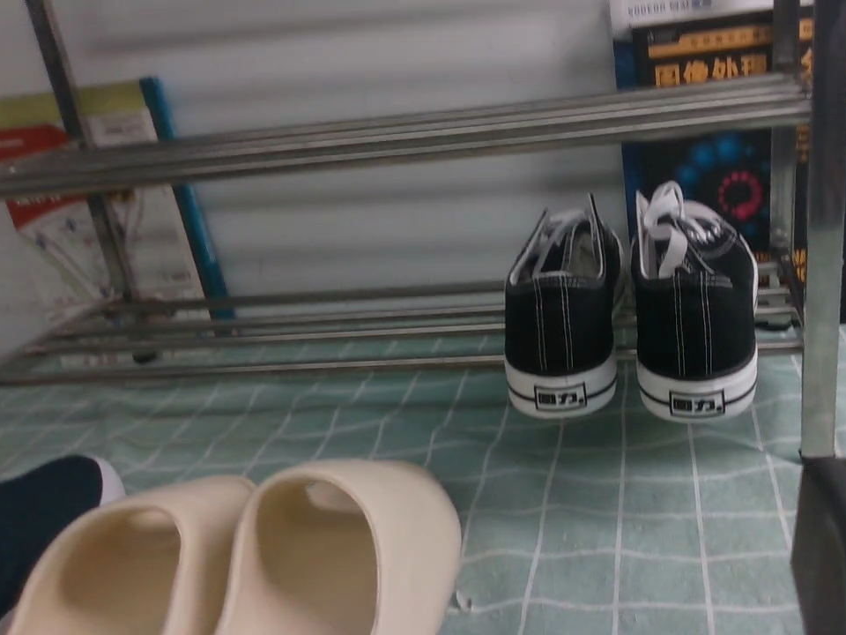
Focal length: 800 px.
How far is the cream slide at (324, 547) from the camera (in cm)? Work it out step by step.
Real size ≈ 12.3 cm
Opposite edges: (234, 547), (459, 547)
Size in pixels = 459 − 234 = 225 px
Depth = focal length × real size ÷ size in pixels = 800 × 12.3 ÷ 225 = 43.7 cm
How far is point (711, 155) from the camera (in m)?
0.674
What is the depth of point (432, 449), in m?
0.600
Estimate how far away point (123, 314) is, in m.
0.831
